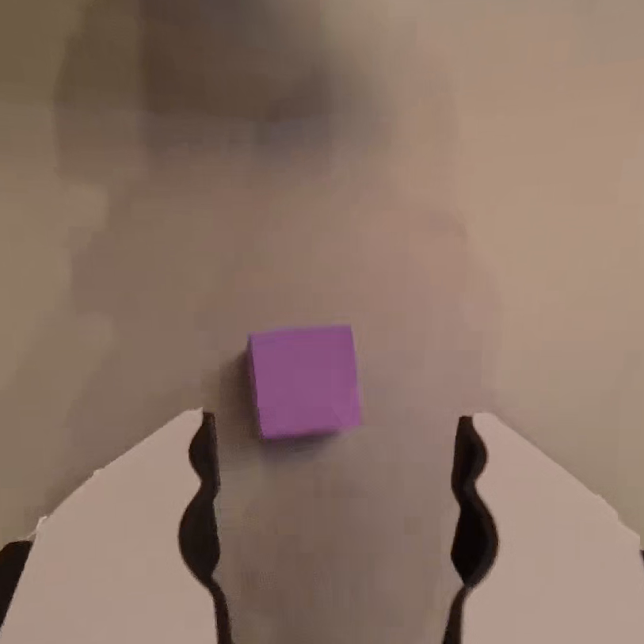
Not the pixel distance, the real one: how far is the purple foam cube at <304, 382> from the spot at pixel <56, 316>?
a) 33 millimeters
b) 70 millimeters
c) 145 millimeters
b)
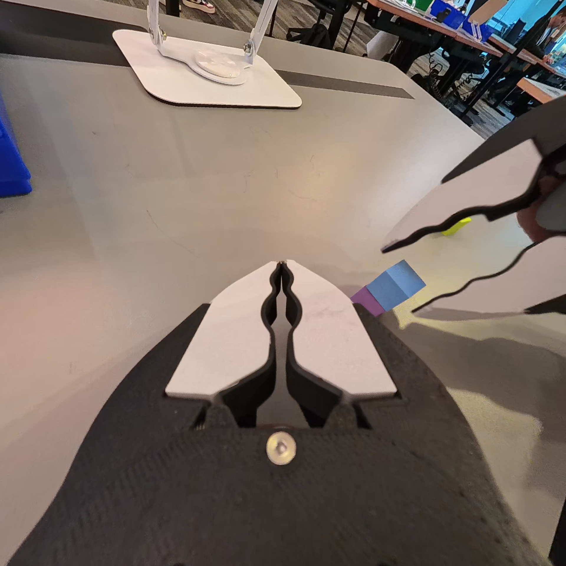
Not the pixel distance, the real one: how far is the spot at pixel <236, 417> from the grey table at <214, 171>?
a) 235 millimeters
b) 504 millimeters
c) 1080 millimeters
a)
